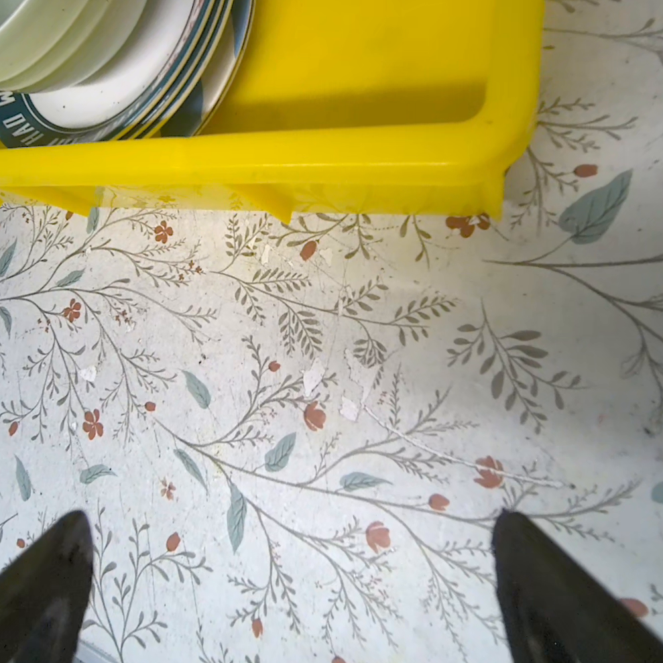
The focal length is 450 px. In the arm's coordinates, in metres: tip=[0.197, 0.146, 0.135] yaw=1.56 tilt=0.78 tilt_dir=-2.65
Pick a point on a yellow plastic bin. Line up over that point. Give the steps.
Yellow plastic bin: at (379, 104)
Where the gripper would land: (409, 452)
Error right in the picture: about -0.004 m
Error up in the picture: about 0.158 m
Picture right, in the arm's axes = (cos(yaw), sin(yaw)) = (cos(1.56), sin(1.56)) = (0.011, 1.000)
Picture up, in the arm's axes = (-sin(yaw), cos(yaw)) = (-1.000, 0.011)
Move = error right * picture right + error up * picture up = -0.004 * (0.011, 1.000) + 0.158 * (-1.000, 0.011) = (-0.158, -0.002) m
Goal = tip + move = (0.197, 0.146) + (-0.158, -0.002) = (0.039, 0.144) m
Length of the move = sqrt((-0.158)^2 + (-0.002)^2) = 0.158 m
Lined up to begin with (within 0.02 m)? 0.158 >= 0.02, so no
